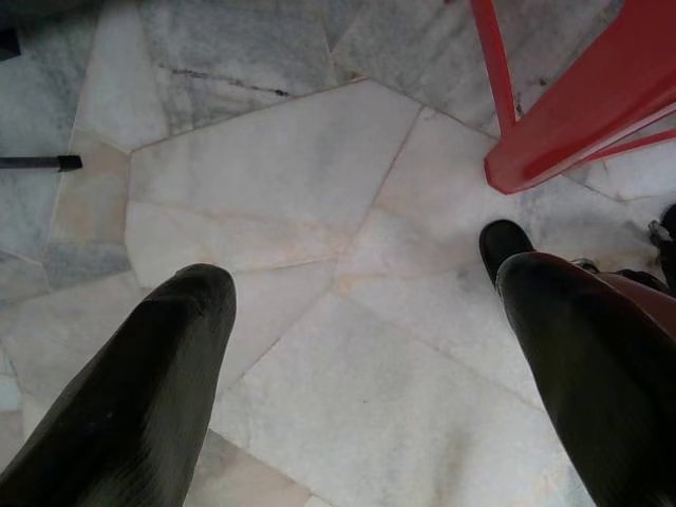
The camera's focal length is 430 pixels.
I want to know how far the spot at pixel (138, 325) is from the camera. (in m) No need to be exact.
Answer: 0.07 metres.
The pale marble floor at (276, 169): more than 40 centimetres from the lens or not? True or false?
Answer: True.
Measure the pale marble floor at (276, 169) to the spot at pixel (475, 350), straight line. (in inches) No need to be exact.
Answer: 16 inches.
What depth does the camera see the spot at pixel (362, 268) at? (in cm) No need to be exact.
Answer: 65 centimetres.
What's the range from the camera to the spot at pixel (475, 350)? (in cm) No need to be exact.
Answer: 64 centimetres.
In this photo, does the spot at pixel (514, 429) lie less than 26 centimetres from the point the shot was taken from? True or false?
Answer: False.
